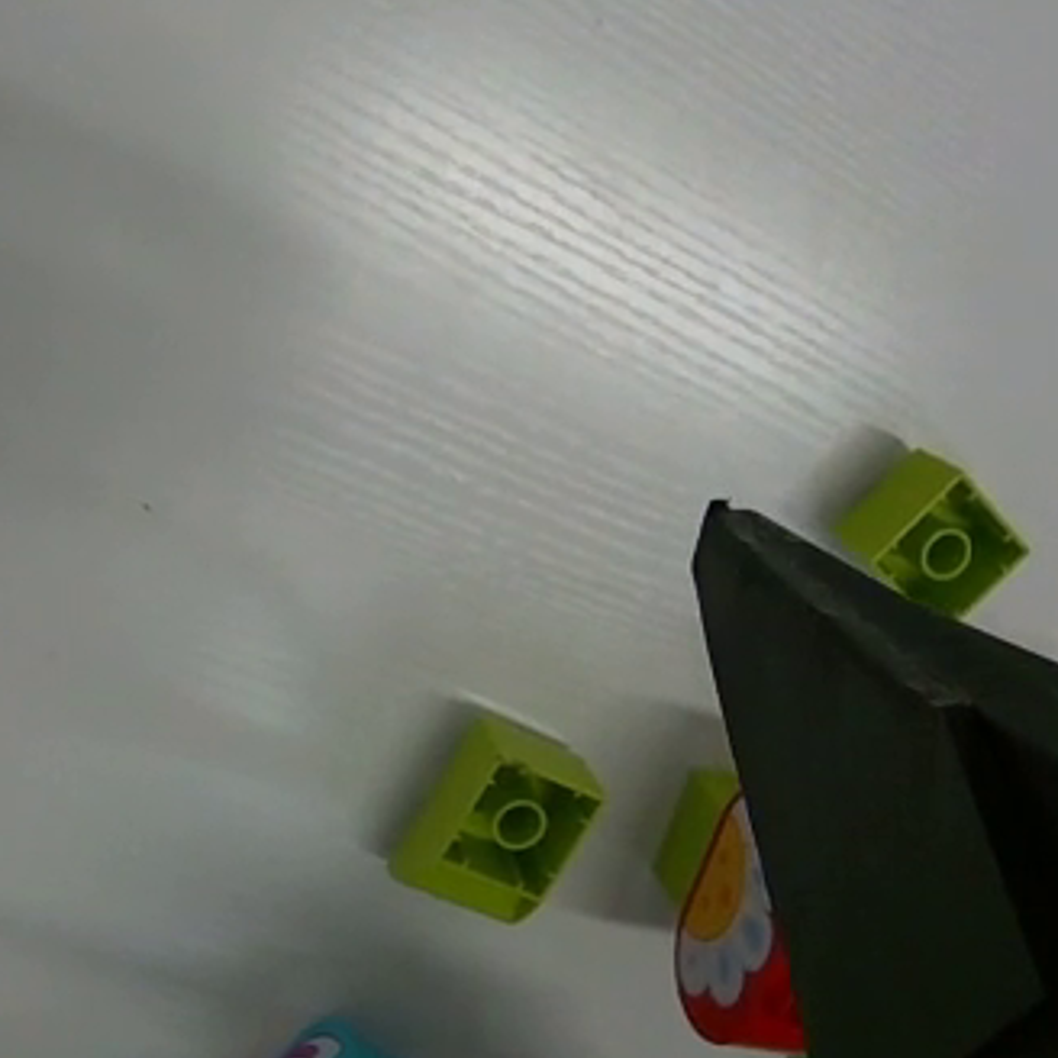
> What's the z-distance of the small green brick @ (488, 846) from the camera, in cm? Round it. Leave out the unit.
30
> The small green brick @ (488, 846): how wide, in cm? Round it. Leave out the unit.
4
